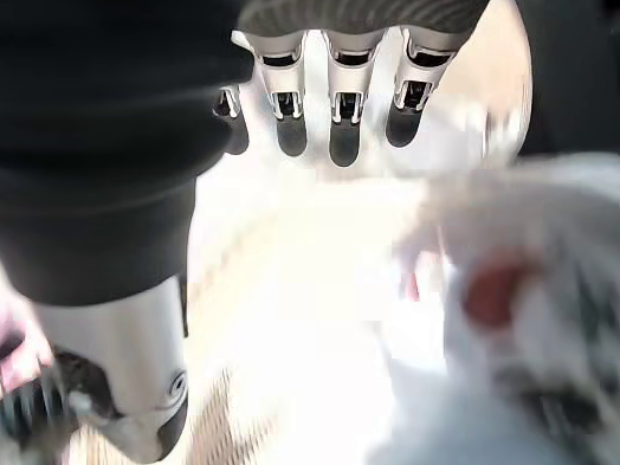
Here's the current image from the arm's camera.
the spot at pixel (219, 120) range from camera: 62 mm.
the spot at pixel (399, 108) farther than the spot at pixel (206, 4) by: 108 mm.
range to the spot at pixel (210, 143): 61 mm.
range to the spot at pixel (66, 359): 72 mm.
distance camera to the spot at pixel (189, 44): 49 mm.
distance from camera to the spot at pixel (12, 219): 53 mm.
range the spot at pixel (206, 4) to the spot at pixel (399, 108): 121 mm.
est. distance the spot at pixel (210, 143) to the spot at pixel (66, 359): 52 mm.
